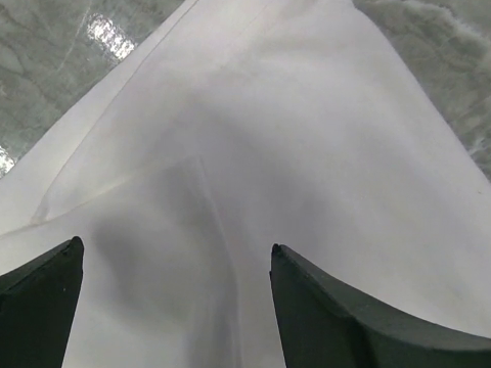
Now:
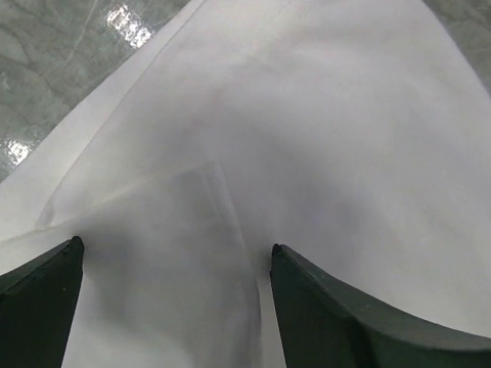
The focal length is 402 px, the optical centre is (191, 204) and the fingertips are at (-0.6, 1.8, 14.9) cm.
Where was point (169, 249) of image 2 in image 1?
[155, 238]
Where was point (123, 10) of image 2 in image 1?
[109, 25]
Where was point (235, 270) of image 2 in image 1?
[215, 256]
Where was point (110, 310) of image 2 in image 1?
[102, 297]
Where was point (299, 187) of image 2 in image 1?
[269, 181]
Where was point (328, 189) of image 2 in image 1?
[295, 183]
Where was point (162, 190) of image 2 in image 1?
[148, 184]
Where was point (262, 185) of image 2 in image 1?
[237, 179]
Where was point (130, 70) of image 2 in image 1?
[117, 76]
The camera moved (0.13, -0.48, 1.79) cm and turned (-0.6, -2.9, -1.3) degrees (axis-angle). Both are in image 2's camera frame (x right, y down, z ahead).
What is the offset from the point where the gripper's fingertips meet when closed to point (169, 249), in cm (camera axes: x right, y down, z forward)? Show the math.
In image 1: (155, 238)
Lens distortion: small
With the camera's turn undone = (155, 238) rotated by (0.6, 2.9, 1.3) degrees = (175, 233)
Parallax in y = 233 − 249 = -16 px
Pixels from centre = 233 − 204 = 29 px
Depth = (focal length × move down − pixels from centre × move ahead) ÷ parallax = (402 × (-0.48) − 29 × 1.79) ÷ (-16) = (-192.96 − 51.91) ÷ (-16) = -244.87 ÷ (-16) = 15.3 cm
Right of the camera = (x − centre x) × depth ÷ focal length = (169 − 191) × 15.3 ÷ 402 = -0.8 cm
Down from the camera = (y − centre y) × depth ÷ focal length = (249 − 204) × 15.3 ÷ 402 = 1.7 cm
Offset = (right, down, depth) − fingertips = (-0.8, 1.7, 15.3) − (-0.6, 1.8, 14.9) = (-0.2, -0.1, 0.4) cm
Between the fingers? yes
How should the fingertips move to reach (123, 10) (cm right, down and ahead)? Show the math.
In image 1: (109, 25)
Lens distortion: small
With the camera's turn undone = (109, 25) rotated by (0.6, 2.9, 1.3) degrees = (134, 20)
Parallax in x = 134 − 123 = 11 px
Pixels from centre = 134 − 191 = -57 px
Depth = (focal length × move right − pixels from centre × move ahead) ÷ parallax = (402 × 0.13 − (-57) × 1.79) ÷ 11 = (52.26 − (-102.03)) ÷ 11 = 154.29 ÷ 11 = 14.0 cm
Right of the camera = (x − centre x) × depth ÷ focal length = (123 − 191) × 14.0 ÷ 402 = -2.4 cm
Down from the camera = (y − centre y) × depth ÷ focal length = (10 − 204) × 14.0 ÷ 402 = -6.8 cm
Offset = (right, down, depth) − fingertips = (-2.4, -6.8, 14.0) − (-0.6, 1.8, 14.9) = (-1.8, -8.6, -0.9) cm
Between the fingers? no
